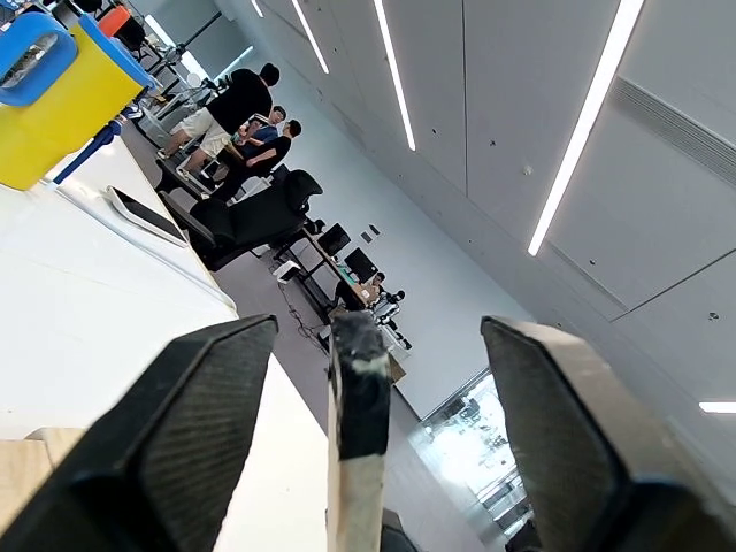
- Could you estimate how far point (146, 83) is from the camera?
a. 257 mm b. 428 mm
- b
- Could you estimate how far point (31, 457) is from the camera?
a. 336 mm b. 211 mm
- b
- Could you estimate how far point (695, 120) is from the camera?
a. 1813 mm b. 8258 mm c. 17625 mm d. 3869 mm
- a
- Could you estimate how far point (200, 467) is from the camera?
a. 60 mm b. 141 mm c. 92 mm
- a
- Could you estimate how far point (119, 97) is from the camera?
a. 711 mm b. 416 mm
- b
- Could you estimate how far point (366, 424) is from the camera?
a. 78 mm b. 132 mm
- a
